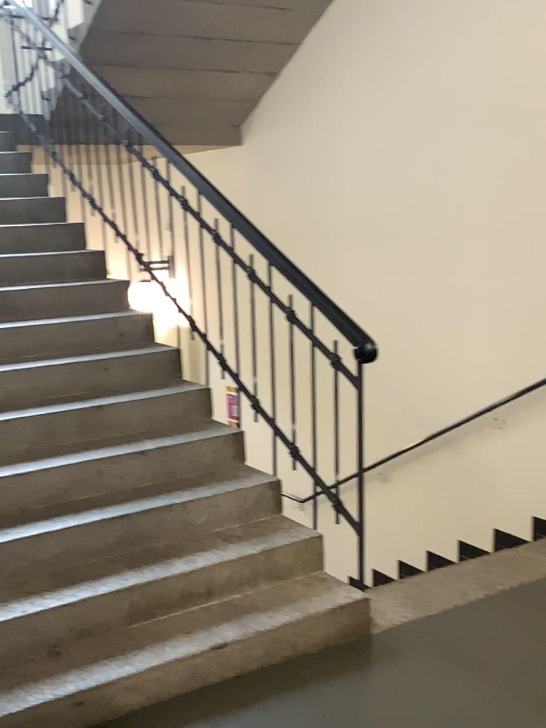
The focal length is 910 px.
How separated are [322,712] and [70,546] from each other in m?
1.11

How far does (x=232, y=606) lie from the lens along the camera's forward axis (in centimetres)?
318

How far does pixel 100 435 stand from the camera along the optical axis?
3.81 m

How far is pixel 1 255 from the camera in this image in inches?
190

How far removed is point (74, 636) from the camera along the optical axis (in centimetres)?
294

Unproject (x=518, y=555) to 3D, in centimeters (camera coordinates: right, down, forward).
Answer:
(108, 84, 395)

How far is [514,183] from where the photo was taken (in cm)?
486

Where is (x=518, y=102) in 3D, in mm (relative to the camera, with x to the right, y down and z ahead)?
(1280, -1360, 4806)

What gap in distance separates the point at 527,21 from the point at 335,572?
3036 millimetres

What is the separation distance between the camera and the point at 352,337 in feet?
10.3

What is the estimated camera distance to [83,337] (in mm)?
4427

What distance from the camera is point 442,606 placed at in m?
3.45

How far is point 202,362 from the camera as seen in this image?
4328mm

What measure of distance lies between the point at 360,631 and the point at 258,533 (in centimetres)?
56

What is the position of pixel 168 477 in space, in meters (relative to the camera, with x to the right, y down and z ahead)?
(-0.43, 0.47, 3.68)
